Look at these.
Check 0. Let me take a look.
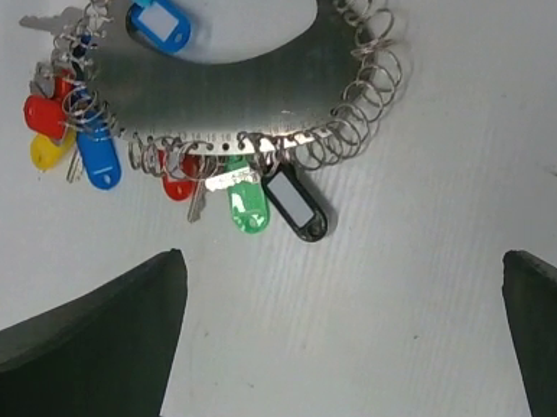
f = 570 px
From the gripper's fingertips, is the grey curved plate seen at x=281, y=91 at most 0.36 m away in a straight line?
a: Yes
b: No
a: Yes
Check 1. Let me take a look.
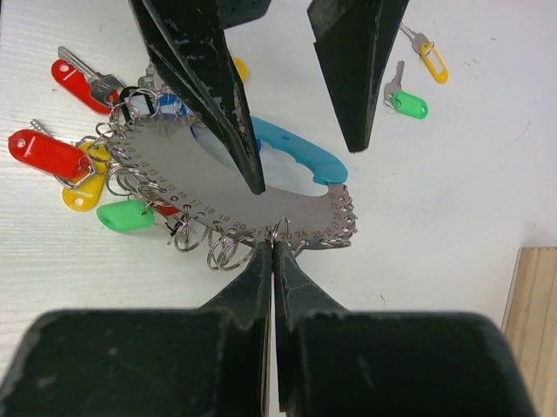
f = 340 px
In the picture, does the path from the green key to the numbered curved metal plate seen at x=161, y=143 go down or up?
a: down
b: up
b: up
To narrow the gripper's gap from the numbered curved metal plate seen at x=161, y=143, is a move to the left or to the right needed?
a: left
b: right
a: left
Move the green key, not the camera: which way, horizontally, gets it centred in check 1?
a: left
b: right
b: right
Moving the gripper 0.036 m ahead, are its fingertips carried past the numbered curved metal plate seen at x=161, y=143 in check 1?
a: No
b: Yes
a: No
